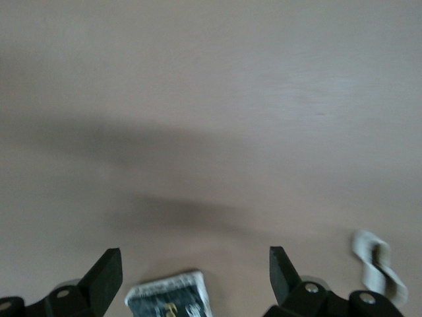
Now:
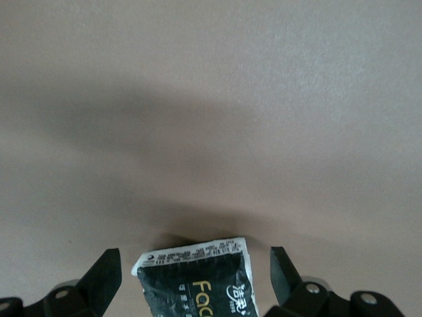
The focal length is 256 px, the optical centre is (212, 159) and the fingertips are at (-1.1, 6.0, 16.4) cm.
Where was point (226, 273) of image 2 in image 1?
[186, 298]
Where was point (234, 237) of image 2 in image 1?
[193, 271]
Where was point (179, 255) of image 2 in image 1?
[155, 286]
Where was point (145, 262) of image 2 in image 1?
[133, 295]
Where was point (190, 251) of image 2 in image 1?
[163, 283]
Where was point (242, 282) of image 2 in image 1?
[197, 304]
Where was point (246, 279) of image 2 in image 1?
[201, 301]
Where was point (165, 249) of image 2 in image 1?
[147, 283]
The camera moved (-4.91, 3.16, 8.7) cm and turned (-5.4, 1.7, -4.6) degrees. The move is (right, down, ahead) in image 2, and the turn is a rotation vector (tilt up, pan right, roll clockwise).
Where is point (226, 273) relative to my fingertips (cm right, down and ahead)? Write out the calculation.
Same point in image 1: (186, 298)
Lens distortion: small
Without the rotation = (186, 298) rotated by (5.4, -1.7, 4.6) degrees = (170, 266)
Parallax in x = 170 - 226 = -56 px
Pixels from centre = 170 - 212 = -42 px
Depth = (focal length × move right - pixels from centre × move ahead) / parallax = (256 × (-4.91) - (-42) × 8.7) / (-56) = (-1256.96 - (-365.4)) / (-56) = -891.56 / (-56) = 15.9 cm
Right of the camera = (x - centre x) × depth / focal length = (226 - 212) × 15.9 / 256 = 0.9 cm
Down from the camera = (y - centre y) × depth / focal length = (273 - 159) × 15.9 / 256 = 7.1 cm
From the fingertips = (right, down, depth) - fingertips = (0.9, 7.1, 15.9) - (-1.1, 6.0, 16.4) = (2.0, 1.1, -0.5) cm
If I closed now, would that point be between the fingertips? maybe
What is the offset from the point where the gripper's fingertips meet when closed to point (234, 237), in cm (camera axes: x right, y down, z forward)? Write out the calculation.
Same point in image 1: (193, 271)
Lens distortion: small
Without the rotation = (193, 271) rotated by (5.4, -1.7, 4.6) degrees = (178, 242)
Parallax in x = 178 - 234 = -56 px
Pixels from centre = 178 - 212 = -34 px
Depth = (focal length × move right - pixels from centre × move ahead) / parallax = (256 × (-4.91) - (-34) × 8.7) / (-56) = (-1256.96 - (-295.8)) / (-56) = -961.16 / (-56) = 17.2 cm
Right of the camera = (x - centre x) × depth / focal length = (234 - 212) × 17.2 / 256 = 1.5 cm
Down from the camera = (y - centre y) × depth / focal length = (237 - 159) × 17.2 / 256 = 5.2 cm
From the fingertips = (right, down, depth) - fingertips = (1.5, 5.2, 17.2) - (-1.1, 6.0, 16.4) = (2.6, -0.8, 0.8) cm
If I closed now, would that point be between the fingertips? maybe
